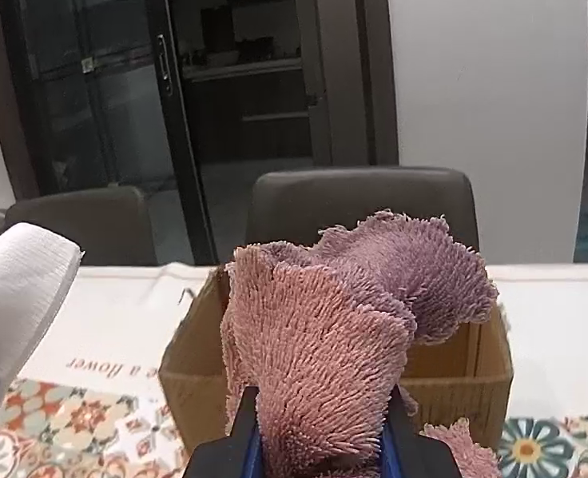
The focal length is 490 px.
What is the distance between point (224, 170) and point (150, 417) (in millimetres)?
3230

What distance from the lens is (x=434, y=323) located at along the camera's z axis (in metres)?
0.132

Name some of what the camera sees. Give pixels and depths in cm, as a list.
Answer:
- pink towel (328,384): 9.6 cm
- cardboard box (472,400): 27.0 cm

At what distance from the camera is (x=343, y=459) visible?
0.095 metres

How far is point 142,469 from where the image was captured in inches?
16.28

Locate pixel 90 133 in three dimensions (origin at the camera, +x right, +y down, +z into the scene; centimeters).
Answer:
(-79.7, -42.1, 178.9)

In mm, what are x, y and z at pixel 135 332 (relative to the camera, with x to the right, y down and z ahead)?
(-214, 122, 631)

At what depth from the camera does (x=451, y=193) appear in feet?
2.370

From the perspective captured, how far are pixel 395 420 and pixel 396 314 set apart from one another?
0.082 feet

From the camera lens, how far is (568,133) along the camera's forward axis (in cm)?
128.4

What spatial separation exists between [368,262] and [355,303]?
0.091 feet

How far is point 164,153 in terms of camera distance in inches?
69.66

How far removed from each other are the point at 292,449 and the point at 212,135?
12.012 ft

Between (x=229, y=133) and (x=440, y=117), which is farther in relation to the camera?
(x=229, y=133)

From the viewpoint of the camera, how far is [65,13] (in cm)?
158.0

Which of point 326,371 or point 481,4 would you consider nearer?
point 326,371

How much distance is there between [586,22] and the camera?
3.697 feet

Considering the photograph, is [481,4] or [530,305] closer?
[530,305]
